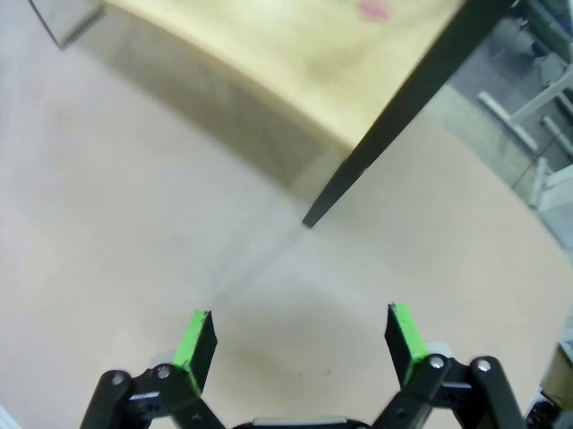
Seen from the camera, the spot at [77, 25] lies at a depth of 32.4 cm.
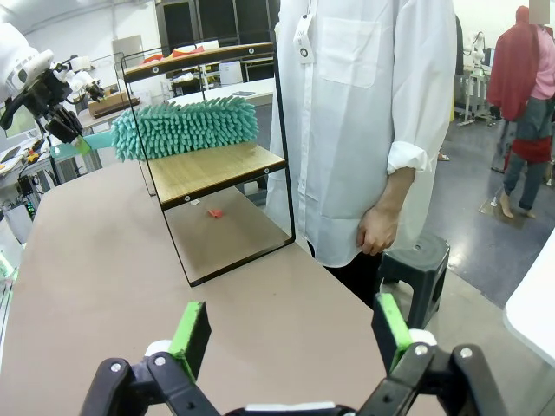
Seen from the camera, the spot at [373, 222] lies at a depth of 65.4 cm.
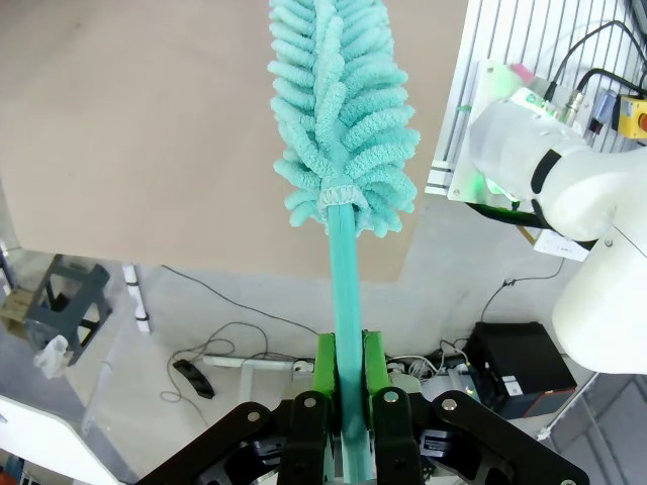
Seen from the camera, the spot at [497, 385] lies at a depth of 151.1 cm.
